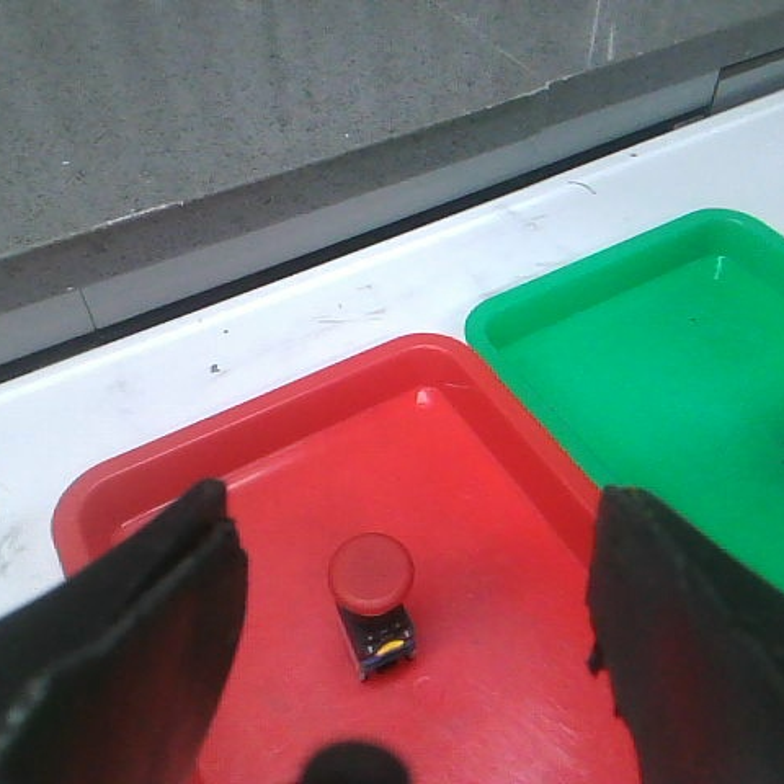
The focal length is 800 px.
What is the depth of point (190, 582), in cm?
9.0
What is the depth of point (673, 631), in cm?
8.9
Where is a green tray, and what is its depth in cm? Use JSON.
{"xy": [675, 358], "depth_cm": 54.9}
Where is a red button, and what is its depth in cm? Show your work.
Position in the image: (369, 567)
Edges: (329, 574), (412, 574)
Size in the image = 412 − 329 = 83 px
Real size ≈ 3.7 cm
Depth = focal length × real size ÷ size in the image = 800 × 3.7 ÷ 83 = 35.7 cm
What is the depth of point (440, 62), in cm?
64.7
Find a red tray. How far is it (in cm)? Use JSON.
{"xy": [402, 441], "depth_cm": 49.7}
